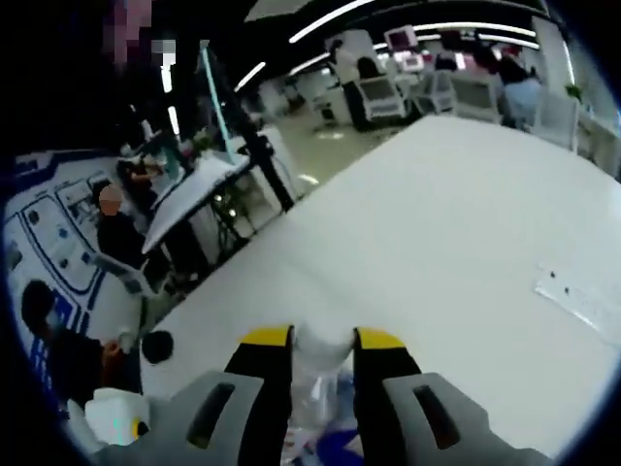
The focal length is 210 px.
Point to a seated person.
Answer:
(116, 228)

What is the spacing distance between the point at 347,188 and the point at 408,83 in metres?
3.00

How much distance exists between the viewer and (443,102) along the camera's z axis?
5.396 ft

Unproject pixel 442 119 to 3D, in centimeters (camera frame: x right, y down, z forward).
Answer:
(45.3, -43.1, 56.9)

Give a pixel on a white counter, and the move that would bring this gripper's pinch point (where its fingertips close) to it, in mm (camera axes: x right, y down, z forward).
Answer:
[466, 223], offset (207, -75, 123)

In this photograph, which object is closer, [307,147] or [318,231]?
[318,231]

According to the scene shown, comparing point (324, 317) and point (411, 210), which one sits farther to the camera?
point (411, 210)

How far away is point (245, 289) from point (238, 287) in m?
0.02

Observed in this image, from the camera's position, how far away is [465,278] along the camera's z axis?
19.9 centimetres

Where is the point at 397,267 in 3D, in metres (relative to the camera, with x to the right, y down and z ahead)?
(0.100, 0.039, 0.251)

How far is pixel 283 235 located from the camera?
38.7 centimetres

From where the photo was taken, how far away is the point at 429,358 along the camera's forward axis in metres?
0.16

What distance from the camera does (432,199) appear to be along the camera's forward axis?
314 millimetres

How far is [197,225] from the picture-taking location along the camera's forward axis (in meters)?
1.46

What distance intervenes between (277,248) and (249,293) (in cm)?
9.9

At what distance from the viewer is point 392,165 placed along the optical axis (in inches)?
17.12

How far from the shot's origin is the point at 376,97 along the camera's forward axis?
1894 millimetres

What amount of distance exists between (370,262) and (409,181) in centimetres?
20.7

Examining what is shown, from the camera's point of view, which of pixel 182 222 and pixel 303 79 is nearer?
pixel 182 222
